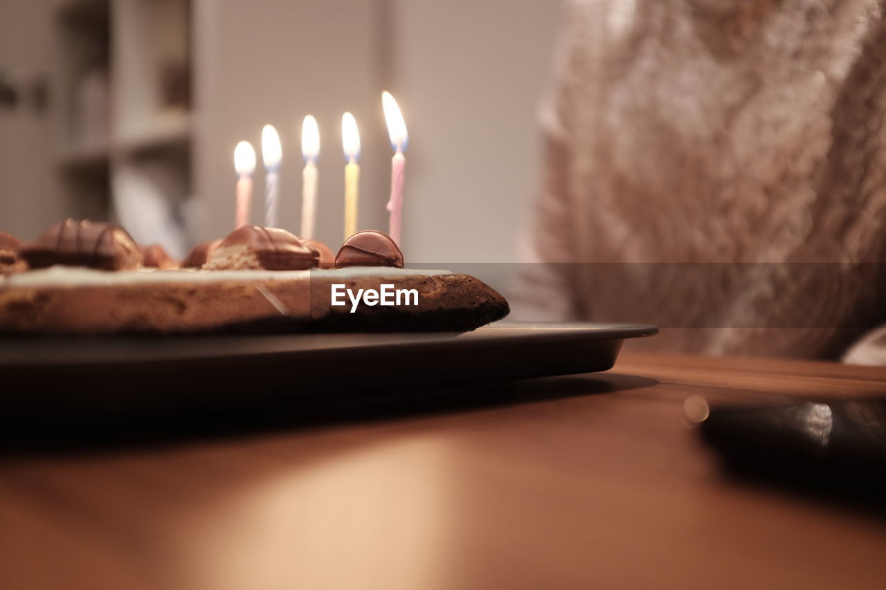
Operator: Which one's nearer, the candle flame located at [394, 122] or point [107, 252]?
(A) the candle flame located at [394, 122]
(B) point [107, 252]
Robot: B
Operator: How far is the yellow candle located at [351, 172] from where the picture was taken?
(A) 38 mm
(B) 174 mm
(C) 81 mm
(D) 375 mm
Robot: D
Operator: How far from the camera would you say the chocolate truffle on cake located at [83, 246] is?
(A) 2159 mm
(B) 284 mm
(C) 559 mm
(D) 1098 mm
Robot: B
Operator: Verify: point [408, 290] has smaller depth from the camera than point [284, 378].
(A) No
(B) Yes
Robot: A
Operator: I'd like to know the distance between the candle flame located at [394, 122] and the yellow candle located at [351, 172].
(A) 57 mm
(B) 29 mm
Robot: B
